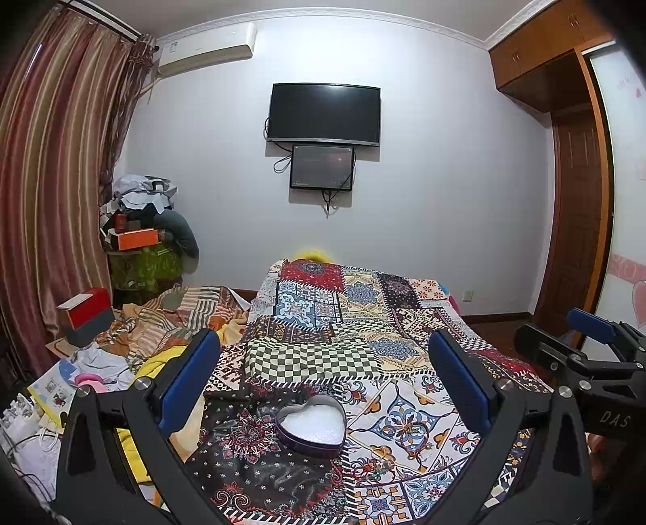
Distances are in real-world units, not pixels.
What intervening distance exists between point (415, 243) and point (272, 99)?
1403 millimetres

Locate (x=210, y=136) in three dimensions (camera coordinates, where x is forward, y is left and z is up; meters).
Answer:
(1.494, 0.816, 0.893)

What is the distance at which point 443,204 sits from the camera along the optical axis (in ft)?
5.229

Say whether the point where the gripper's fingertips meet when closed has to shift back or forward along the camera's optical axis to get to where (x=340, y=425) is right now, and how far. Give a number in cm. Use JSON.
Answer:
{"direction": "forward", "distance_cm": 16.2}

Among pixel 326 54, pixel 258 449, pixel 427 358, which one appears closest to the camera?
pixel 258 449

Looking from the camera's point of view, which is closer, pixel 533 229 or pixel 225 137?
pixel 225 137

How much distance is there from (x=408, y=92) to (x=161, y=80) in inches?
80.30

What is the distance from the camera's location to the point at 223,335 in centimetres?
67.2

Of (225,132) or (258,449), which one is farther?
(225,132)

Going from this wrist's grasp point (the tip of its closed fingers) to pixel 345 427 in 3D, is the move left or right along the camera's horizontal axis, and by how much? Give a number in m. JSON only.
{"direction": "right", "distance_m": 0.029}

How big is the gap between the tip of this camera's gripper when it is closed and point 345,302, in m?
0.728

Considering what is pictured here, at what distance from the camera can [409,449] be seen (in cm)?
25.8

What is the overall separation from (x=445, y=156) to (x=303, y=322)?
5.049ft

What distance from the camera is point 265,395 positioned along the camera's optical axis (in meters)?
0.350

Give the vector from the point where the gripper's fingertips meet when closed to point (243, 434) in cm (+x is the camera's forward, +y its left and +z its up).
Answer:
(13.5, 11.1, -20.4)

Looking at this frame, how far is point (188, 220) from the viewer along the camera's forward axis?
64.17 inches

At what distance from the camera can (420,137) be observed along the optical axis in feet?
4.876

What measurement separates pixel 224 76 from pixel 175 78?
0.510 meters

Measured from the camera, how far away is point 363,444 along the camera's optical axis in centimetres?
27.6

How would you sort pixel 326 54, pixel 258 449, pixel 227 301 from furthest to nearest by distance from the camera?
pixel 326 54, pixel 227 301, pixel 258 449

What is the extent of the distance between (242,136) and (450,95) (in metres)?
1.578

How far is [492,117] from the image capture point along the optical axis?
55.68 inches

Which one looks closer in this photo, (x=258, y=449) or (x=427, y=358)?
(x=258, y=449)

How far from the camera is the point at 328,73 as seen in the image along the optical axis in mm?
1386

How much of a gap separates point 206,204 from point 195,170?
272mm

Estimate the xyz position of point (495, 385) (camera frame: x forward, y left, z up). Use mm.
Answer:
(62, -59, -43)

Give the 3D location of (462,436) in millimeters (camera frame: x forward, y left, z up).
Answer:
(249, -199, -253)
